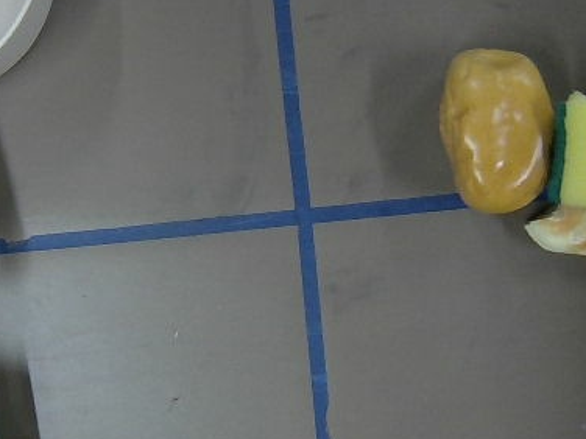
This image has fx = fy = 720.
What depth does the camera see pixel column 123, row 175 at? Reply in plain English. The distance from the camera to pixel column 123, row 175 is 44.6 centimetres.
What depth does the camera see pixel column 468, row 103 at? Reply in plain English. The distance from the camera to pixel column 468, row 103 is 39.7 centimetres.
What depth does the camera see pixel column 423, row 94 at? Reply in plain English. The distance from the camera to pixel column 423, row 94 is 44.6 centimetres.
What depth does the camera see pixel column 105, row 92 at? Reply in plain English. The distance from the camera to pixel column 105, row 92 is 44.3 centimetres.
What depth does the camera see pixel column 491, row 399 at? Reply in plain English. The distance from the camera to pixel column 491, row 399 is 46.2 centimetres.
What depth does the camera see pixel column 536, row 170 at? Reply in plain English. The distance from the camera to pixel column 536, row 170 is 40.0 centimetres.
